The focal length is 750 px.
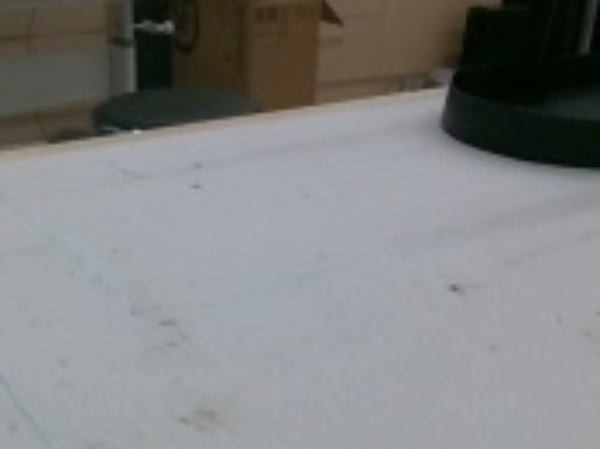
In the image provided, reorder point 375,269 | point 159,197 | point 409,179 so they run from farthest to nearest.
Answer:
point 409,179, point 159,197, point 375,269

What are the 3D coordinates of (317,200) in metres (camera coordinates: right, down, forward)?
(0.008, -0.013, 0.402)

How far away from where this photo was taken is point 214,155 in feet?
1.539

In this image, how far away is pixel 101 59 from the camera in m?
2.288

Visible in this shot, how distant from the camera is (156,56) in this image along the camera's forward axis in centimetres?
236.6

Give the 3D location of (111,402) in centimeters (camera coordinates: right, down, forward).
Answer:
(-5.7, 5.4, 22.0)

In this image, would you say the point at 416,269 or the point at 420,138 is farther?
the point at 420,138

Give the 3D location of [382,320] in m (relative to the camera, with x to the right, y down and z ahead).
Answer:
(0.030, 0.036, 0.282)

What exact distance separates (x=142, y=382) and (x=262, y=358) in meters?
0.042

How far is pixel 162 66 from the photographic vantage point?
7.856ft

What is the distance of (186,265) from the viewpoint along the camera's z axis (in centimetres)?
31.4

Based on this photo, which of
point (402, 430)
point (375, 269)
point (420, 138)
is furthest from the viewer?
point (420, 138)

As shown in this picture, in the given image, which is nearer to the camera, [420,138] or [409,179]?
[409,179]

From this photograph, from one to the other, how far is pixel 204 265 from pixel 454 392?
12.2cm

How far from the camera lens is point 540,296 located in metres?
0.310

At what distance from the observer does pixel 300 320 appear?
27.7 centimetres

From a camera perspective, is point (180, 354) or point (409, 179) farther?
point (409, 179)

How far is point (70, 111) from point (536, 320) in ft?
7.121

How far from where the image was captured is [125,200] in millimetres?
384

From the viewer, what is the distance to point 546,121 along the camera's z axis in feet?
1.516

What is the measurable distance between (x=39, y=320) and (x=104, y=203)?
122mm

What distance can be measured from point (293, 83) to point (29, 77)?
80.0 centimetres

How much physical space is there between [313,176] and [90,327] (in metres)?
0.209
